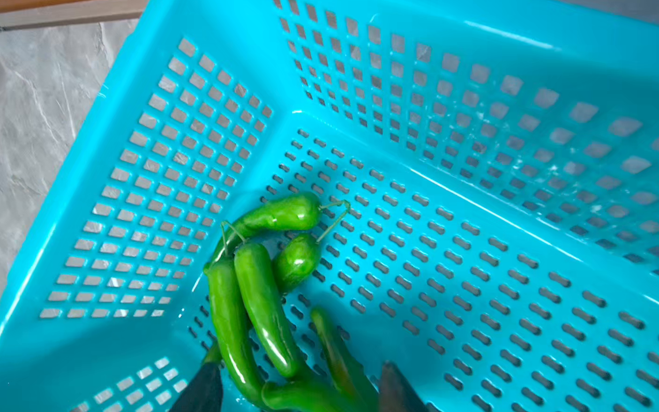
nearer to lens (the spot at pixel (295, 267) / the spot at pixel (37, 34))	spot at pixel (295, 267)
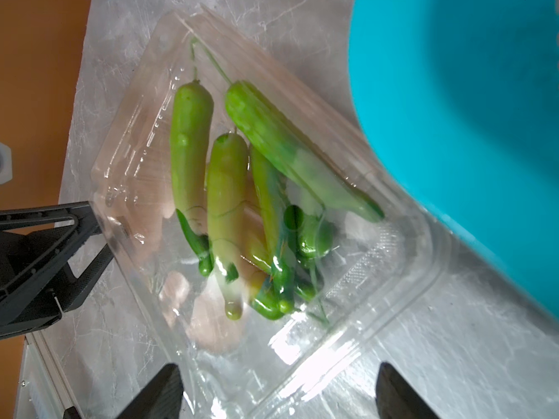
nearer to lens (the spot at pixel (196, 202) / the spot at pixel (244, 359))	spot at pixel (196, 202)
